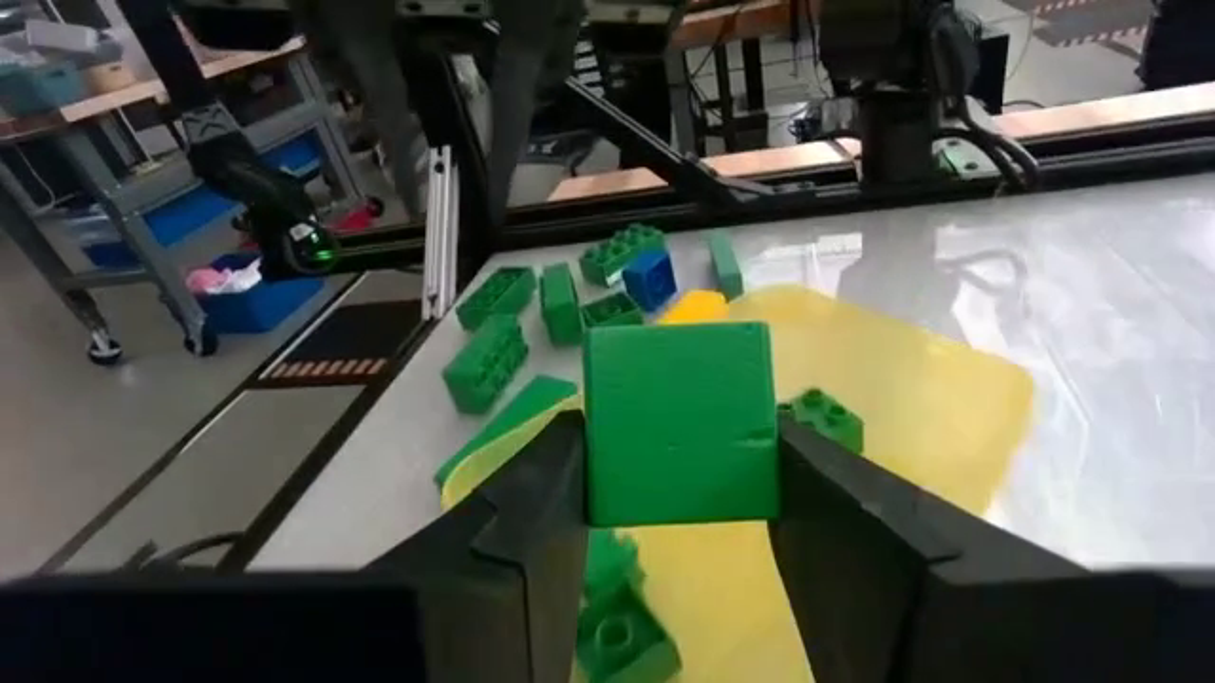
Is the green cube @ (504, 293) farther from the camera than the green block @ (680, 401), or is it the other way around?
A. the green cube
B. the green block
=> A
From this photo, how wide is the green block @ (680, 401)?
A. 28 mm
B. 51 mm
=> A
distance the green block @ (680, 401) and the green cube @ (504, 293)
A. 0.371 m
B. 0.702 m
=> A
